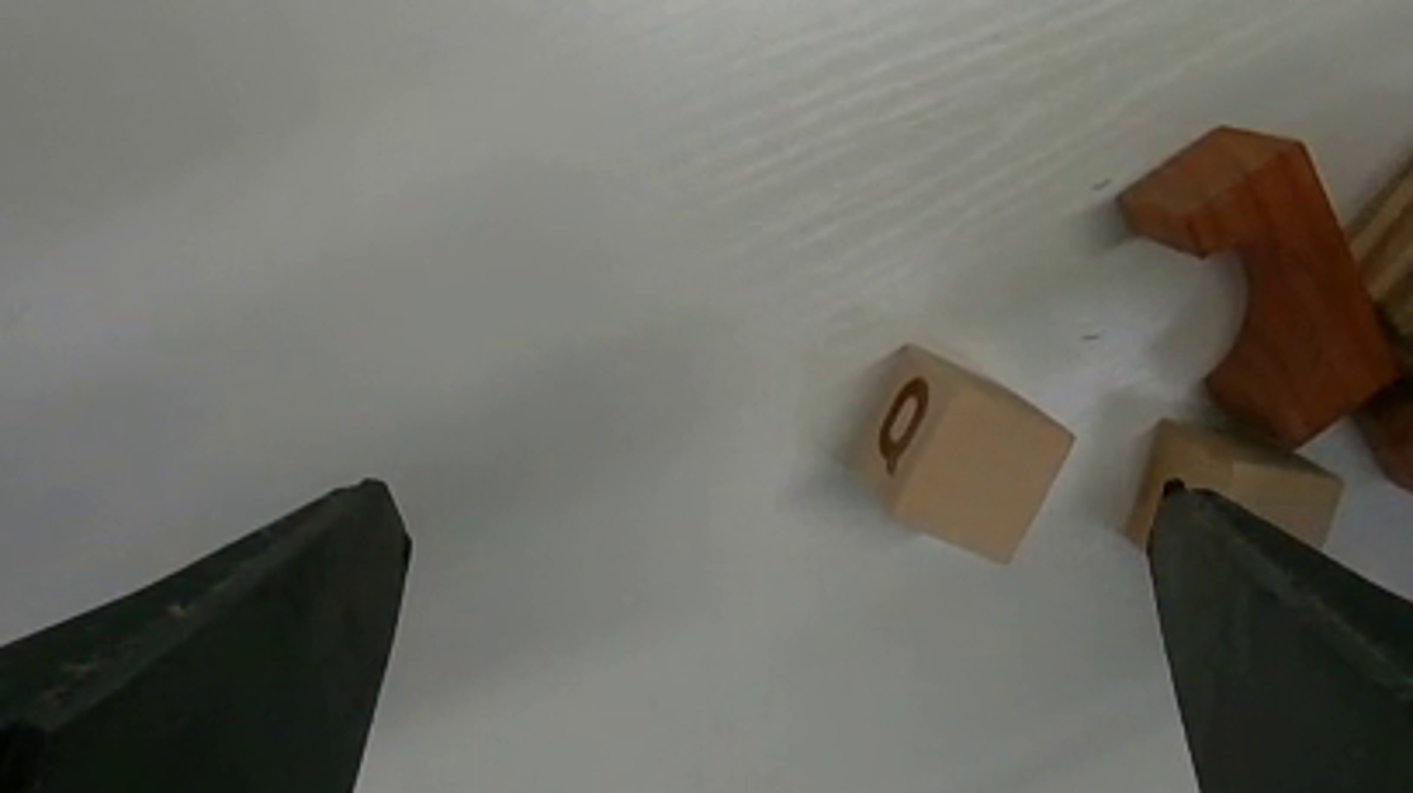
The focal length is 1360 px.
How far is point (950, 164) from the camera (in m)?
0.276
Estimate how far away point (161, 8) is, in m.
0.227
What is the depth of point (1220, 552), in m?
0.124
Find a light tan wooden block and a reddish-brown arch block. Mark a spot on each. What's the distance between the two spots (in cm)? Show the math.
Light tan wooden block: at (961, 455), depth ≈ 26.2 cm
Reddish-brown arch block: at (1307, 365), depth ≈ 28.5 cm
Difference in the image plane ≈ 7.7 cm
Depth difference = 28.5 - 26.2 = 2.3 cm
Total distance = sqrt(difference in the image plane^2 + depth difference^2) = sqrt(7.7^2 + 2.3^2) = 8.0 cm
